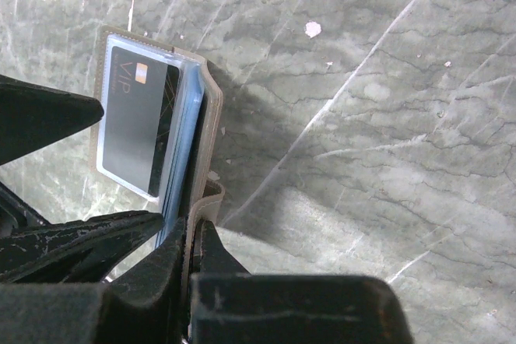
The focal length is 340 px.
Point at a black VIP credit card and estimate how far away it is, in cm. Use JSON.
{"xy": [143, 79], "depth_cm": 20.2}
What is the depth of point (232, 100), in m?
0.184
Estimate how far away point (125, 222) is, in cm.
13.2
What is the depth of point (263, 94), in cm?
17.2
